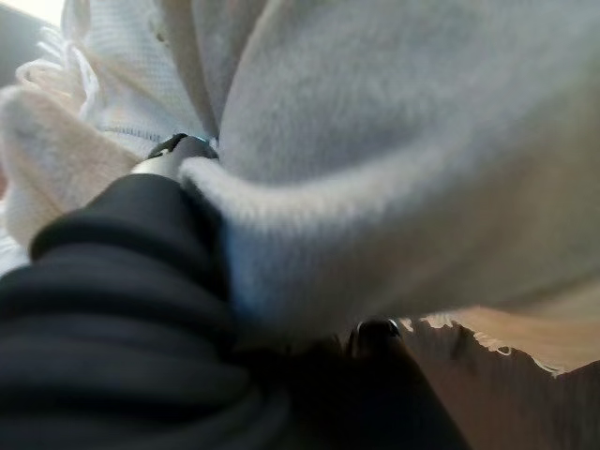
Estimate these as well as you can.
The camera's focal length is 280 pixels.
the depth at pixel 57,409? 39 millimeters.
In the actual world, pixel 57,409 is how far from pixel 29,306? 16 millimeters.
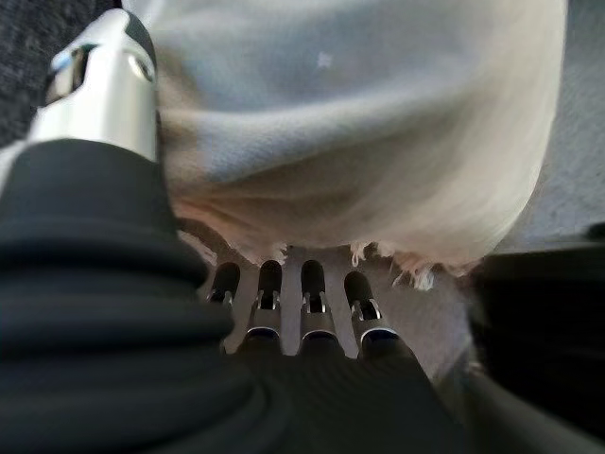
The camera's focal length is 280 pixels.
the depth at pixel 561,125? 309 millimeters.
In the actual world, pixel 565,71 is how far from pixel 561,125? 60 millimeters.
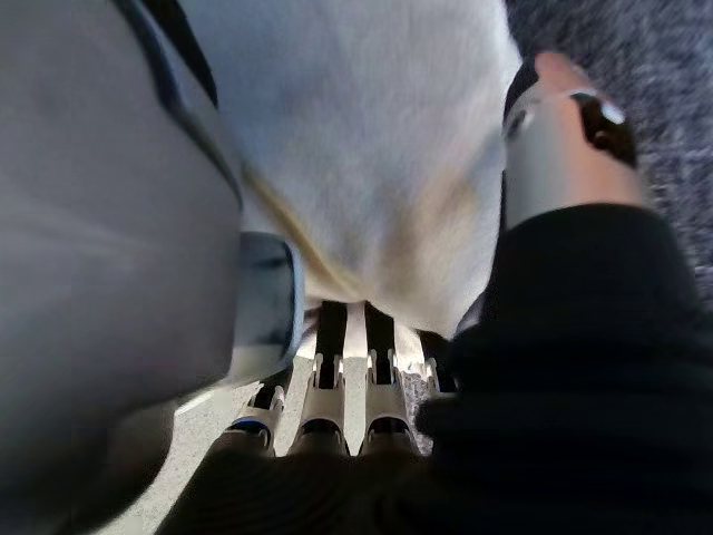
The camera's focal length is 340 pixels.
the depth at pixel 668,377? 44 millimeters.
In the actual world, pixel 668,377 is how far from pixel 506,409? 21 millimeters.
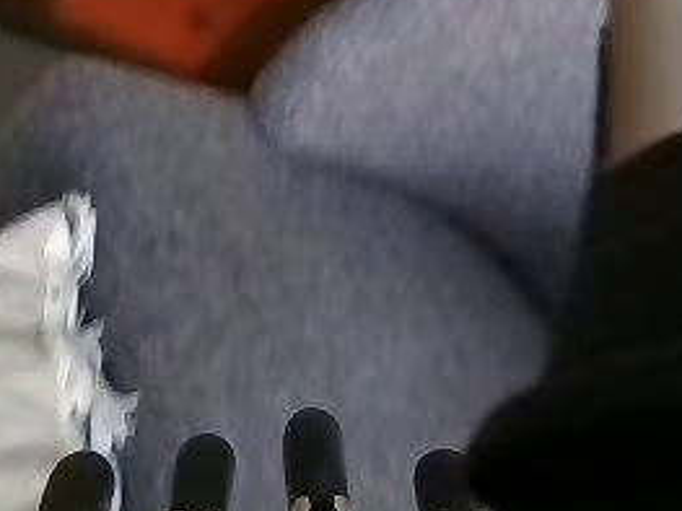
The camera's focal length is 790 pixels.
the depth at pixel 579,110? 799 millimeters.
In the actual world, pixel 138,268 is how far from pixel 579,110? 488 millimeters.
